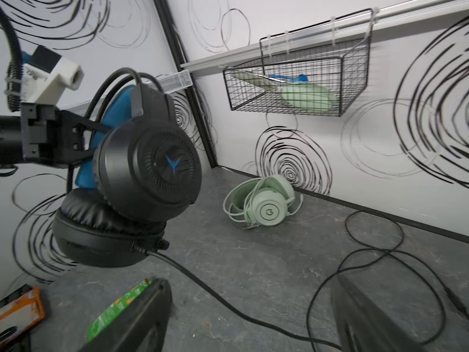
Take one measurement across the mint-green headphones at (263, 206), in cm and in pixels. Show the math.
True size: about 14.3 cm
Opposite edges: (258, 178), (267, 225)
Size in the image = sqrt((267 - 258)^2 + (225 - 178)^2) = 48 px
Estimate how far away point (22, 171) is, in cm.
55.2
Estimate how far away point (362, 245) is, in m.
0.463
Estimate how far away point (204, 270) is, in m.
0.503
